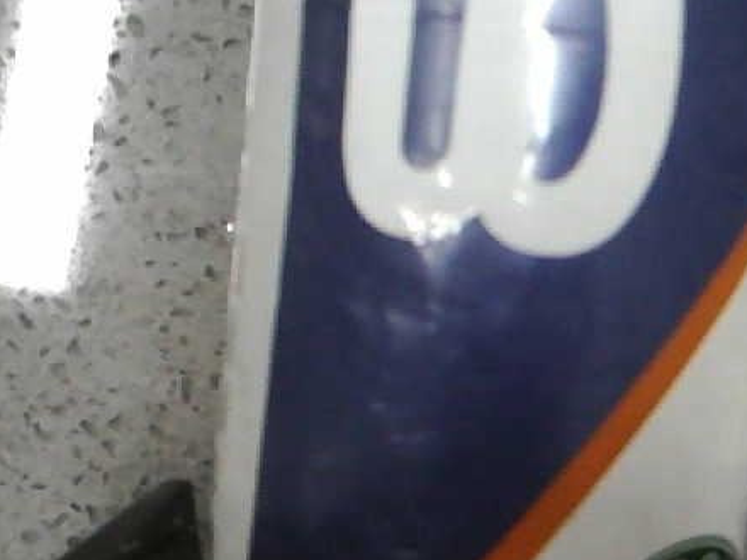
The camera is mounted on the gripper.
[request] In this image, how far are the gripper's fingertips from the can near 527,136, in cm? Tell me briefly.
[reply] Distance from the claw tips to the can near 527,136 is estimated at 6.3 centimetres.
